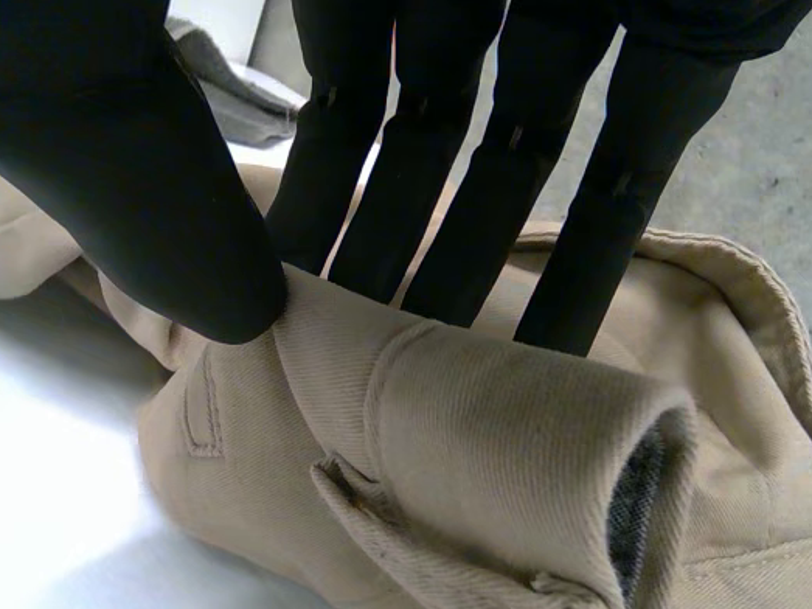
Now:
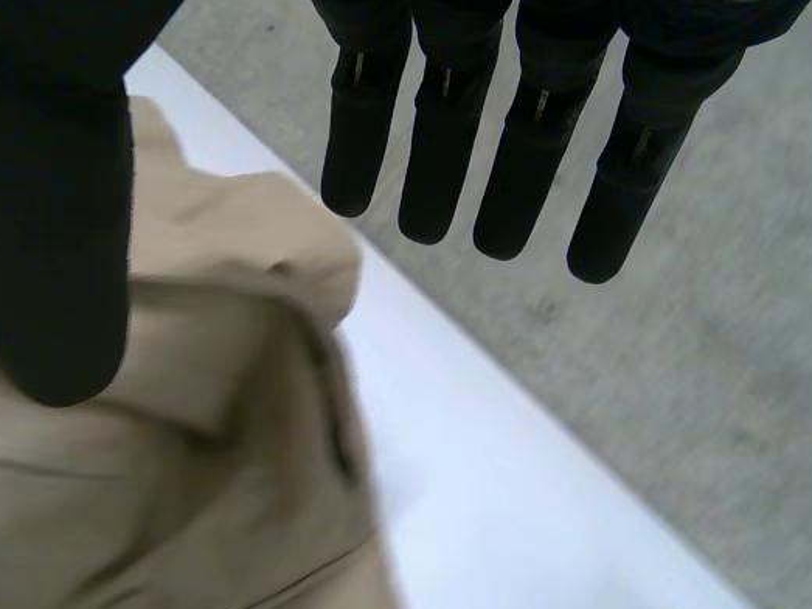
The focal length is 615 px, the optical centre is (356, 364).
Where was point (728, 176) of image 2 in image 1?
out of view
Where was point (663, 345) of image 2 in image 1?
out of view
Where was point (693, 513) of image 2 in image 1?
out of view
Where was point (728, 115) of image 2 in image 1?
out of view
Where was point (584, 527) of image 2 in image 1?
out of view
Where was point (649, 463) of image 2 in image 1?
out of view
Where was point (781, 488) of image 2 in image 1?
out of view
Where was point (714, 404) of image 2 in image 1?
out of view
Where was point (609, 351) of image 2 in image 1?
out of view
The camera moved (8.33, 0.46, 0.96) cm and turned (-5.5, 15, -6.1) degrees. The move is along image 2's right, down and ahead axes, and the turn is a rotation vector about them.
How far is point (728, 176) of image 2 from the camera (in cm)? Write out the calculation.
In image 1: out of view, so can't triangulate
Estimated depth ≈ 48.7 cm
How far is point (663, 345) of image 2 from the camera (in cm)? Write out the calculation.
In image 1: out of view, so can't triangulate
Estimated depth ≈ 53.2 cm
